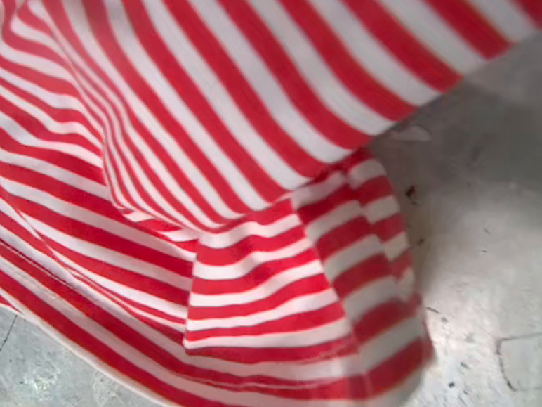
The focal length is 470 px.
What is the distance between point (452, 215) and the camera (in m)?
0.137

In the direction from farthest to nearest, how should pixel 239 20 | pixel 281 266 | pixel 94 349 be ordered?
pixel 94 349 > pixel 281 266 > pixel 239 20

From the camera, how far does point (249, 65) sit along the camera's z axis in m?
0.108

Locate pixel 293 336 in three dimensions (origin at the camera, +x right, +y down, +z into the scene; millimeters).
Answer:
(7, 35, 134)

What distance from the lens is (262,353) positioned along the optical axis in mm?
141

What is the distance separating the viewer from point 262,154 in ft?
0.381

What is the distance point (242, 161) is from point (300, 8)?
3.6 cm

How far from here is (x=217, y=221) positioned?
0.134 m

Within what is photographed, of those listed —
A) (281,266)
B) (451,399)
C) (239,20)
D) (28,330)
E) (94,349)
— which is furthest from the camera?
(28,330)

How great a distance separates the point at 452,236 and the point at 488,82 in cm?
4.3

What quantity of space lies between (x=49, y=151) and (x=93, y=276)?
4.2cm

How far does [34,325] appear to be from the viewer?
19.7cm

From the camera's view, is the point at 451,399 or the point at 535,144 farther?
the point at 451,399

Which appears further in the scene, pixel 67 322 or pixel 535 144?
pixel 67 322

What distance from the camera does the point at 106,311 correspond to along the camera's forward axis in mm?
179

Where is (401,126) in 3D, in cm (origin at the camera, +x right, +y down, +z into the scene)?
(3.8, -2.1, 13.4)

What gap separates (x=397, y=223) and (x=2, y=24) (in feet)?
0.412

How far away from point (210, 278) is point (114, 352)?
5.7cm

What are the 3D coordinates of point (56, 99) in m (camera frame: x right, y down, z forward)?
(-0.065, -0.030, 0.154)

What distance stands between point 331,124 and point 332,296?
42 millimetres

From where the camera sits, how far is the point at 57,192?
0.551ft

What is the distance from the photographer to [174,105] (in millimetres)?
118
